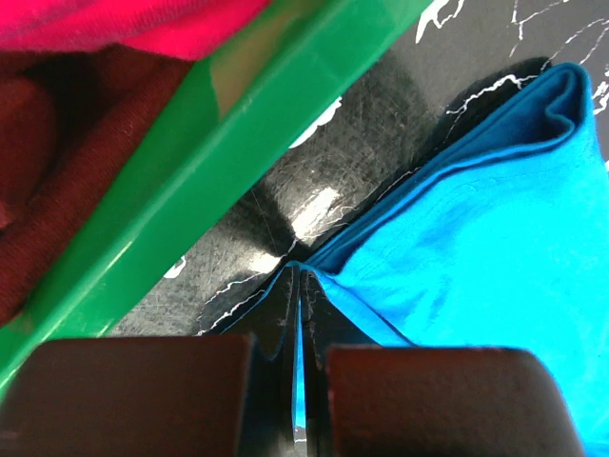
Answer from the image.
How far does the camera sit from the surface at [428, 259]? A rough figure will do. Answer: 18 cm
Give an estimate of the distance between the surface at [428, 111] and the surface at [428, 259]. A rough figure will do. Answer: 7 cm
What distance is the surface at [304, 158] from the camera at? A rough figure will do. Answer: 13 cm
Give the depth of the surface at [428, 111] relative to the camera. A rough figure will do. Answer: 14 cm
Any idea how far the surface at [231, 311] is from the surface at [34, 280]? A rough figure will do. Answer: 10 cm
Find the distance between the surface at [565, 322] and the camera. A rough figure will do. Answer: 25 cm
